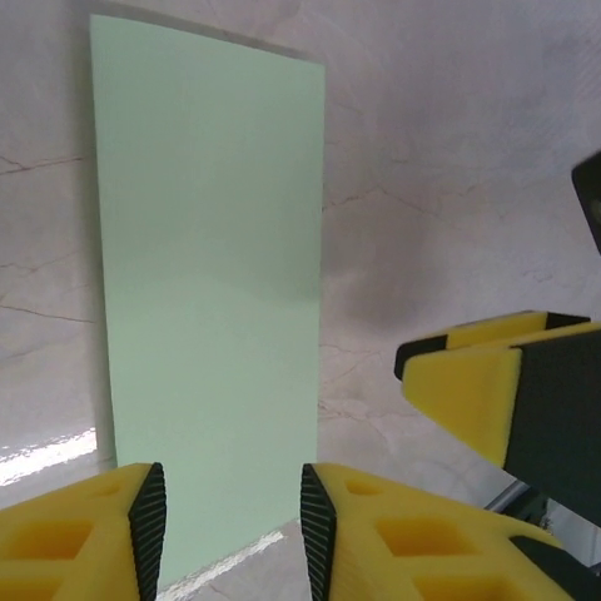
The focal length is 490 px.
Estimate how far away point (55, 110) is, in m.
0.143
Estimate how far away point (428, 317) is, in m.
0.291
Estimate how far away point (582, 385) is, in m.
0.133
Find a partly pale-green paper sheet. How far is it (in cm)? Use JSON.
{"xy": [212, 124], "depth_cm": 17.8}
